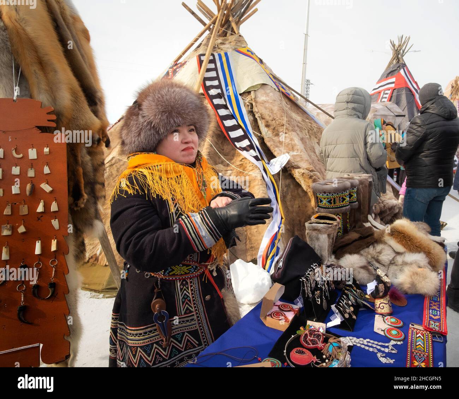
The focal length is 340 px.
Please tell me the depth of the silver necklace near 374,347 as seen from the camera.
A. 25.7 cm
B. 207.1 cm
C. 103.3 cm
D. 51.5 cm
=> C
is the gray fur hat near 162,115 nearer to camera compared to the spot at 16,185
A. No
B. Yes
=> B
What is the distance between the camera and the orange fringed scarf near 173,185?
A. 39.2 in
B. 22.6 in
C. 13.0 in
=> A
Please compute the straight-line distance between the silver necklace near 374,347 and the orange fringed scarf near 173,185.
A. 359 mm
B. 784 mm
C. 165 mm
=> B
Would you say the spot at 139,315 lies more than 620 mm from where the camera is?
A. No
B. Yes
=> B
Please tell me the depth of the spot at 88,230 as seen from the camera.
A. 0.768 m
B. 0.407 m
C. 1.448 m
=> C
